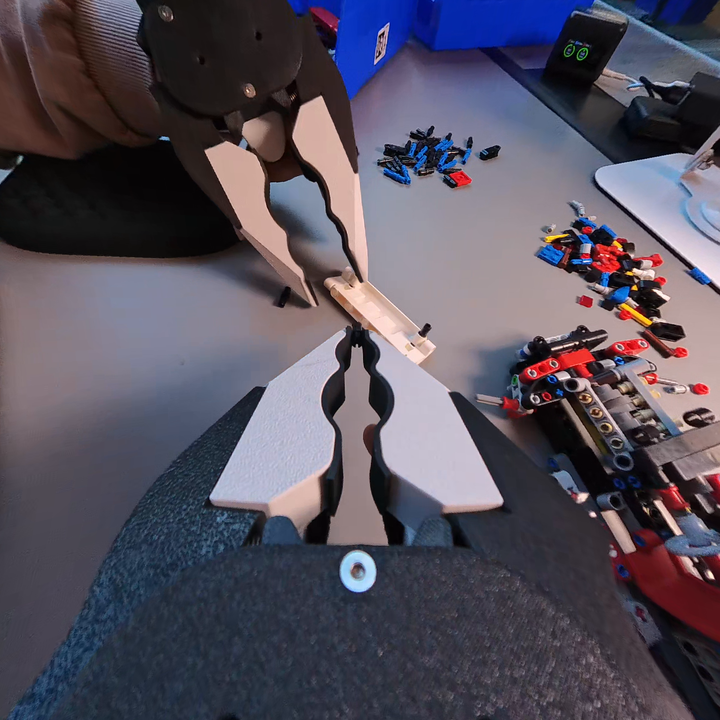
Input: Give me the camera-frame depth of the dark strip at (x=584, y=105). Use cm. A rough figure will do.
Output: 40 cm
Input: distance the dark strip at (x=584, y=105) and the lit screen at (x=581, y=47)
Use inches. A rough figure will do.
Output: 3 in
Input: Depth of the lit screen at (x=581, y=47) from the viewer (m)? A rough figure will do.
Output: 0.41 m
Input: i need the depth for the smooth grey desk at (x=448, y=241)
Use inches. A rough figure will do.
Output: 10 in
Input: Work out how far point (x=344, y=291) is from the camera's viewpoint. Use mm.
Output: 215 mm
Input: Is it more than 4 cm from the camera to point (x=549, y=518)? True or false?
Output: true
